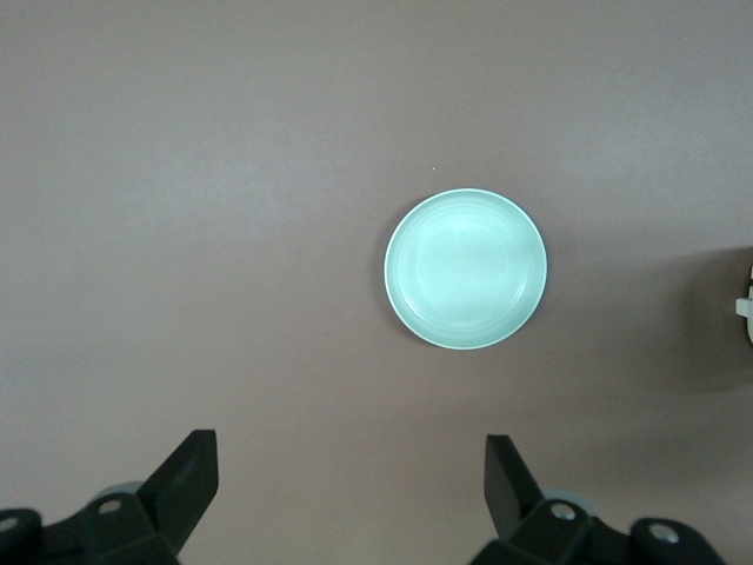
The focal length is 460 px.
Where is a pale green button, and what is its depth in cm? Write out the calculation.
Pixel: (466, 256)
Opposite edges: (385, 268), (546, 268)
Size in pixels = 546 - 385 = 161 px
Physical size: about 18.5 cm
Distance = focal length * physical size / size in pixels = 460 * 18.5 / 161 = 52.9 cm
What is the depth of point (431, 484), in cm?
57.5
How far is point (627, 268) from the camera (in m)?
0.533
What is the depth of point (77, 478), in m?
0.597
